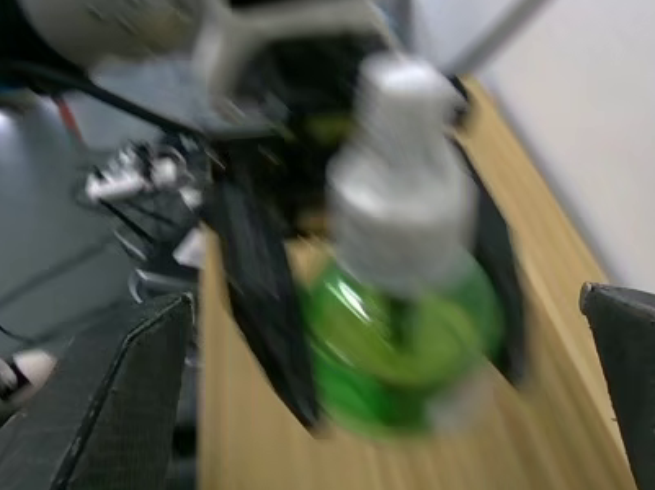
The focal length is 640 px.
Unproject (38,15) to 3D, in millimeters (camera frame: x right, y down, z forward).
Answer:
(-116, -92, 254)

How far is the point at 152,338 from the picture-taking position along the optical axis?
8.5 cm

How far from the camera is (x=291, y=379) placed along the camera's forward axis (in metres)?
0.143

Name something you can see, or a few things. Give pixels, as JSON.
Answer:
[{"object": "held bottle", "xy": [399, 324]}]

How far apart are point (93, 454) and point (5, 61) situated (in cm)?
26.0

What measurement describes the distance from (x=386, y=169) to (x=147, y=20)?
17.3 cm

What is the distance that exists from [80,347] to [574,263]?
1.363ft

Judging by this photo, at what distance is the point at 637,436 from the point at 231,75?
0.149 metres

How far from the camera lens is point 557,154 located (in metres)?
0.550

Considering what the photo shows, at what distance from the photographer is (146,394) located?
8.2 centimetres

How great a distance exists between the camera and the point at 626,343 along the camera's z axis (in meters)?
0.091

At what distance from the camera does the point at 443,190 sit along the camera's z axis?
0.124 m

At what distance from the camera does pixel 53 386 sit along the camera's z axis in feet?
0.237

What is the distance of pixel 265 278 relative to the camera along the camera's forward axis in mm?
154

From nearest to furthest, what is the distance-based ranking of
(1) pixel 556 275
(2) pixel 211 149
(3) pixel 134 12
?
(2) pixel 211 149, (3) pixel 134 12, (1) pixel 556 275

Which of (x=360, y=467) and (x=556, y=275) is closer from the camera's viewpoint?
(x=360, y=467)

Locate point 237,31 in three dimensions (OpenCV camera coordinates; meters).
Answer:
(-0.026, -0.062, 0.185)

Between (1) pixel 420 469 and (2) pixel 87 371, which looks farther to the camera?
(1) pixel 420 469
